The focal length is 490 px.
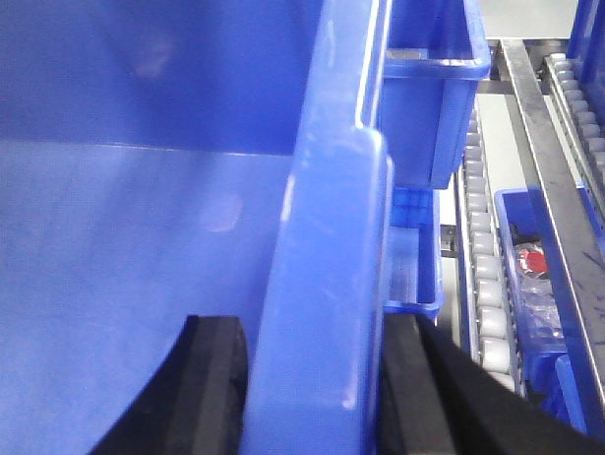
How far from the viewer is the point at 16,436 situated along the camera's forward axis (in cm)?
26.0

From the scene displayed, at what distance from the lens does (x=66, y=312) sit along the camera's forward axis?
0.28 meters

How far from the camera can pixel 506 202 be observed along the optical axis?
38.61 inches

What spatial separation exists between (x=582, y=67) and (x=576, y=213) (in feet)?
1.13

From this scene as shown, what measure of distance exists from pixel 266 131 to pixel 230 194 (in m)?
0.05

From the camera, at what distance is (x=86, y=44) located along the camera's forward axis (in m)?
0.27

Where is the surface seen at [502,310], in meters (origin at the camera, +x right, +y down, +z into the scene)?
(0.214, 0.089, 0.531)

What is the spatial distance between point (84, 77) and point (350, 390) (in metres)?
0.26

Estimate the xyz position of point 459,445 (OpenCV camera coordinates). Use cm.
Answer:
(2.5, 3.4, 7.8)

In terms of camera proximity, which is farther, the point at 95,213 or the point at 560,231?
the point at 560,231

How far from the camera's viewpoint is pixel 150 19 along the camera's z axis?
256 mm

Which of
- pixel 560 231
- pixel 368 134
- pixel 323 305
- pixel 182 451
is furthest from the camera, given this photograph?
pixel 560 231

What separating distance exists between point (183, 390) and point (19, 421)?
0.759ft

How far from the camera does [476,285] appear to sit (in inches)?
22.17

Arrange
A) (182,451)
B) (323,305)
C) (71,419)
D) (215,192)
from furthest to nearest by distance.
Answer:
(215,192), (71,419), (323,305), (182,451)

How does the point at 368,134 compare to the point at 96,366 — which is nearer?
the point at 368,134

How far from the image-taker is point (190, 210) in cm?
30.4

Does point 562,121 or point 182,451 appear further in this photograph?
point 562,121

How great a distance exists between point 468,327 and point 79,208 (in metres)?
0.39

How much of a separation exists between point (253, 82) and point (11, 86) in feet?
0.53

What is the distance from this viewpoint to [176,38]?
0.25 m

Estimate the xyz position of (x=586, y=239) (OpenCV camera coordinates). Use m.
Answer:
(0.284, 0.012, 0.494)

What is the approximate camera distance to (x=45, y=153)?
13.61 inches
